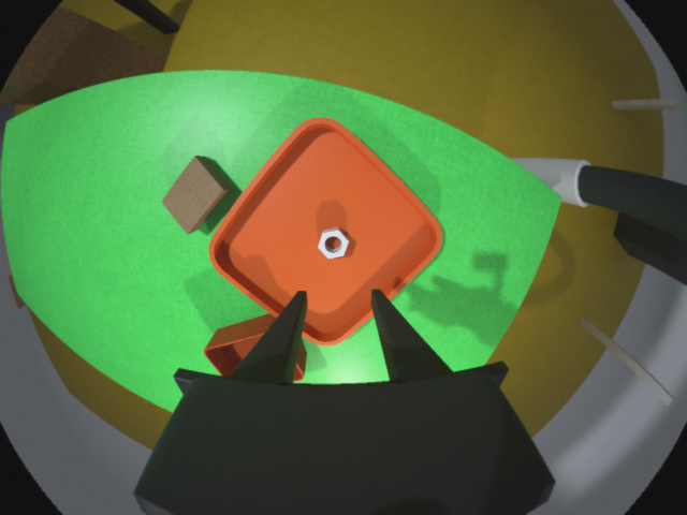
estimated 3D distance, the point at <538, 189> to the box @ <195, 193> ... 49.6 centimetres
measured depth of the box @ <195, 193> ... 23.9 centimetres
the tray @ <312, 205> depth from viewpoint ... 27.8 centimetres
